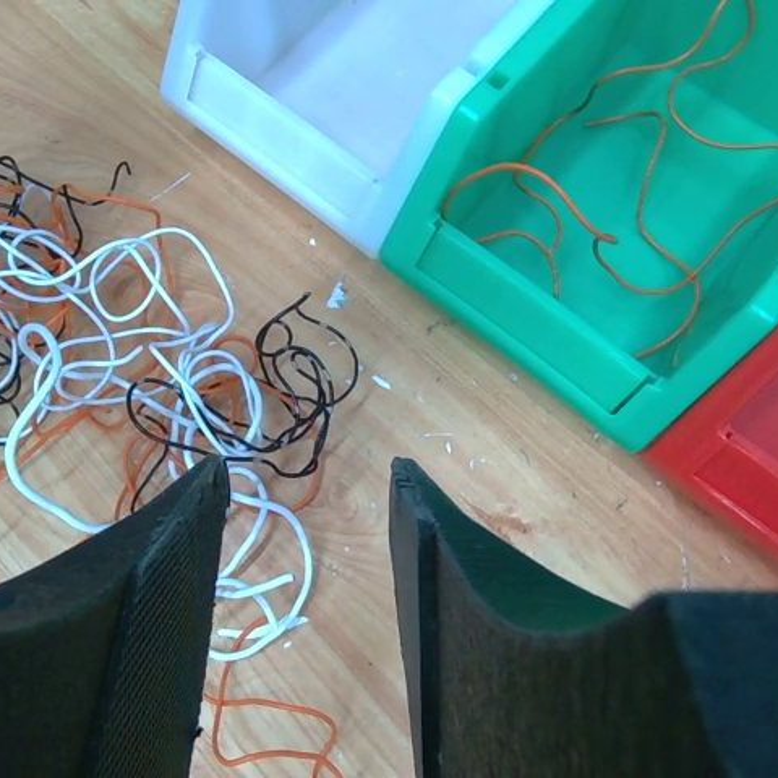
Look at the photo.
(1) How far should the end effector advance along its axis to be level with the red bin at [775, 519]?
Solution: ~1.3 in
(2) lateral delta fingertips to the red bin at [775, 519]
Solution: Right by 6.0 in
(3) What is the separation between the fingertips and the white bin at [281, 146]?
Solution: ~6.7 in
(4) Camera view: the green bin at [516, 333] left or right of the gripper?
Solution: Right
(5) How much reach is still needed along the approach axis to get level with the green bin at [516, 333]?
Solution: ~3.8 in
